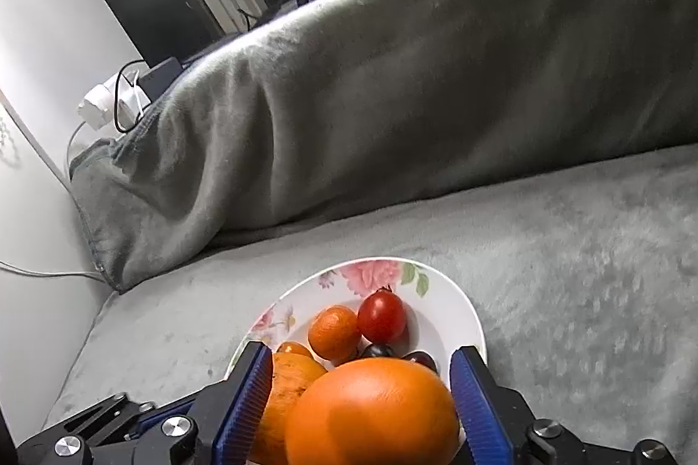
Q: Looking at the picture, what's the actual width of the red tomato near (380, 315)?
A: roughly 0.031 metres
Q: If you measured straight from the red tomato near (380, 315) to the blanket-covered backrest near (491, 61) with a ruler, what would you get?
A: roughly 0.199 metres
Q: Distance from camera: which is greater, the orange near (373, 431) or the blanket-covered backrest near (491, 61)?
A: the blanket-covered backrest
